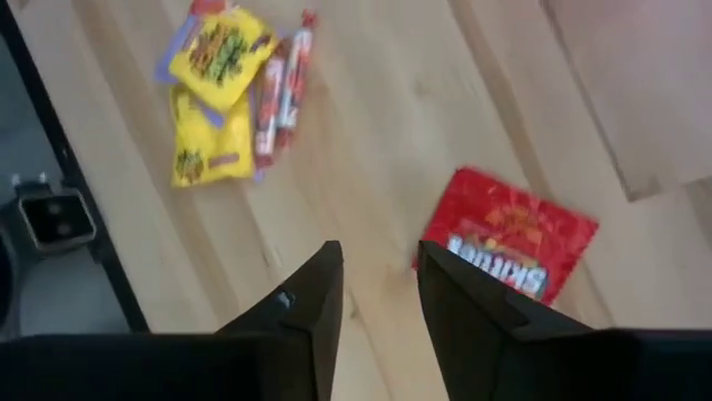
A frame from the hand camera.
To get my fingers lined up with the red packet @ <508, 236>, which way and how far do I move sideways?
About 80 millimetres right.

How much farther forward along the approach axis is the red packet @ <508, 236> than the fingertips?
95 millimetres from the fingertips.

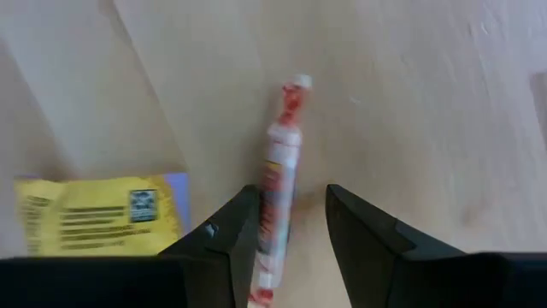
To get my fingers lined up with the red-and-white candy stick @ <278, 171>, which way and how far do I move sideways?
About 8 millimetres left.

